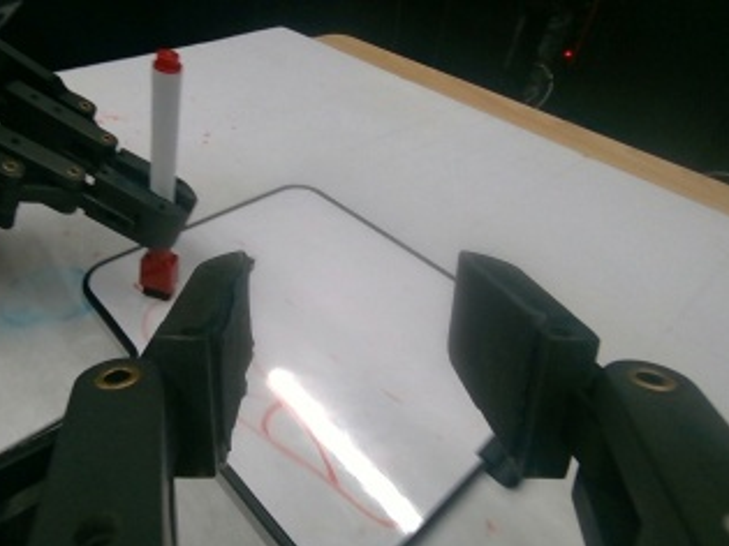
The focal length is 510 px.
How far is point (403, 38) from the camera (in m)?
1.346
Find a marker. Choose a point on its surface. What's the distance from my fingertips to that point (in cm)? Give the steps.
Where the fingertips would meet: at (351, 306), depth ≈ 11.2 cm
Marker: at (167, 68), depth ≈ 17.6 cm
Forward = object depth − fingertip depth = 17.6 − 11.2 = 6.4 cm
Right of the fingertips ≈ -5.9 cm
Down from the fingertips ≈ -8.0 cm
Distance = √(forward² + right² + down²) = √(6.4² + (-5.9)² + (-8.0)²) = 11.8 cm
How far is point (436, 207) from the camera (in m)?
0.337
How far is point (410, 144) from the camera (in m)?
0.404
